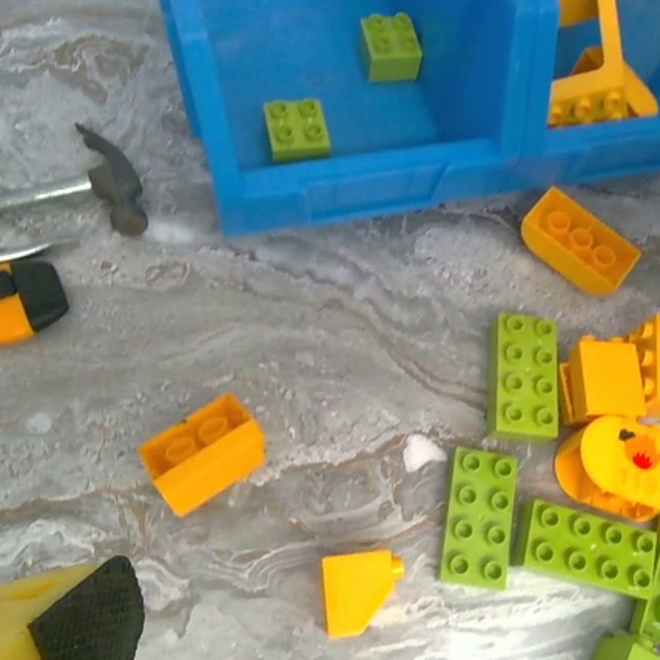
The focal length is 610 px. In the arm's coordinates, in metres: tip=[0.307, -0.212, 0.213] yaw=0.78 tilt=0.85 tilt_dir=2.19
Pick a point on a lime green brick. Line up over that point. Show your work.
Lime green brick: at (295, 122)
Going straight down, the gripper lands at: (341, 612)
Error right in the image: about -0.037 m
Error up in the image: about 0.249 m
Image right, in the arm's axes = (cos(yaw), sin(yaw)) = (cos(0.78), sin(0.78)) = (0.711, 0.703)
Image up, in the arm's axes = (-sin(yaw), cos(yaw)) = (-0.703, 0.711)
Move = error right * image right + error up * image up = -0.037 * (0.711, 0.703) + 0.249 * (-0.703, 0.711) = (-0.201, 0.151) m
New position = tip + move = (0.307, -0.212) + (-0.201, 0.151) = (0.106, -0.061) m
Length of the move = sqrt((-0.201)^2 + 0.151^2) = 0.251 m
Lined up to begin with (within 0.02 m)? 0.251 >= 0.02, so no
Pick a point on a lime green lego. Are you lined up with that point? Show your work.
Lime green lego: at (565, 543)
Going straight down, the gripper lands at: (341, 612)
Error right in the image: about 0.104 m
Error up in the image: about 0.031 m
Image right, in the arm's axes = (cos(yaw), sin(yaw)) = (cos(0.78), sin(0.78)) = (0.711, 0.703)
Image up, in the arm's axes = (-sin(yaw), cos(yaw)) = (-0.703, 0.711)
Move = error right * image right + error up * image up = 0.104 * (0.711, 0.703) + 0.031 * (-0.703, 0.711) = (0.052, 0.095) m
New position = tip + move = (0.307, -0.212) + (0.052, 0.095) = (0.359, -0.117) m
Length of the move = sqrt(0.052^2 + 0.095^2) = 0.108 m
Lined up (within 0.02 m)? 0.108 >= 0.02, so no
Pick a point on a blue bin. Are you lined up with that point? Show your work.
Blue bin: at (463, 131)
Going straight down, the gripper lands at: (341, 612)
Error right in the image: about 0.055 m
Error up in the image: about 0.247 m
Image right, in the arm's axes = (cos(yaw), sin(yaw)) = (cos(0.78), sin(0.78)) = (0.711, 0.703)
Image up, in the arm's axes = (-sin(yaw), cos(yaw)) = (-0.703, 0.711)
Move = error right * image right + error up * image up = 0.055 * (0.711, 0.703) + 0.247 * (-0.703, 0.711) = (-0.135, 0.214) m
New position = tip + move = (0.307, -0.212) + (-0.135, 0.214) = (0.172, 0.002) m
Length of the move = sqrt((-0.135)^2 + 0.214^2) = 0.253 m
Lined up (within 0.02 m)? 0.253 >= 0.02, so no
